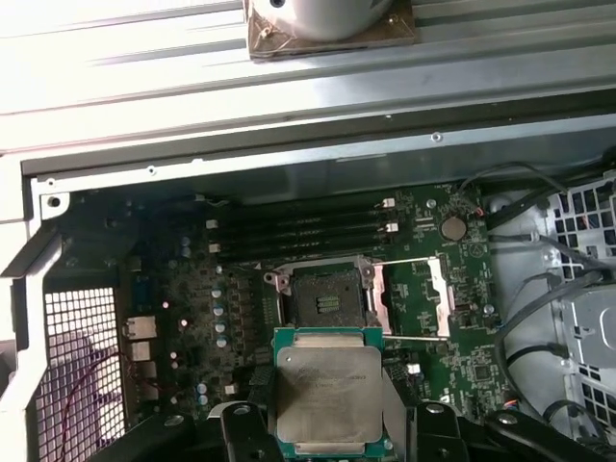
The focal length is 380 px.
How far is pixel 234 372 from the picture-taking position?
0.31m

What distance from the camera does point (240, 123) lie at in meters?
0.19

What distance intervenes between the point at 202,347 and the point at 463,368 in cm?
22.0

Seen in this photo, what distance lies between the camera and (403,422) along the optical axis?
0.12 meters

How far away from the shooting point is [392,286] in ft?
1.06

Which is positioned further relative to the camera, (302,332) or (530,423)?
(302,332)

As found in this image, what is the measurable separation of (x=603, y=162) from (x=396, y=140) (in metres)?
0.22

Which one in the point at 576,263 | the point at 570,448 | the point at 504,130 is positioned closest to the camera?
the point at 570,448

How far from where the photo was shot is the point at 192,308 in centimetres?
32.6

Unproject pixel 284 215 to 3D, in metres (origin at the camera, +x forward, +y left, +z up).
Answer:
(0.330, 0.018, 0.017)

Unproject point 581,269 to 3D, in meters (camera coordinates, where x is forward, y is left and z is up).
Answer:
(0.298, -0.218, -0.027)

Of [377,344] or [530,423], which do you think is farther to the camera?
[377,344]

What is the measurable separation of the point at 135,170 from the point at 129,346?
0.17 metres

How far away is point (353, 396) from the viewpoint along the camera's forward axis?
0.504 feet

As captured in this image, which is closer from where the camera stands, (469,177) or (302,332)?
(302,332)

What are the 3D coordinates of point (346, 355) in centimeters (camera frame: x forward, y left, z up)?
(15.5, -1.7, -4.9)

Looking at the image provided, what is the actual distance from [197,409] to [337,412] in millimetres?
209

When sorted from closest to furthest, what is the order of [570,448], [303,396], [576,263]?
[570,448] < [303,396] < [576,263]

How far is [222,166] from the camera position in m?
0.18

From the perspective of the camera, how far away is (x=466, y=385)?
317mm

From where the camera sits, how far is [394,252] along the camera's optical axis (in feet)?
1.07

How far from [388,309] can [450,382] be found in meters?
0.08

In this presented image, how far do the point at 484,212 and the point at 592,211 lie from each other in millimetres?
75
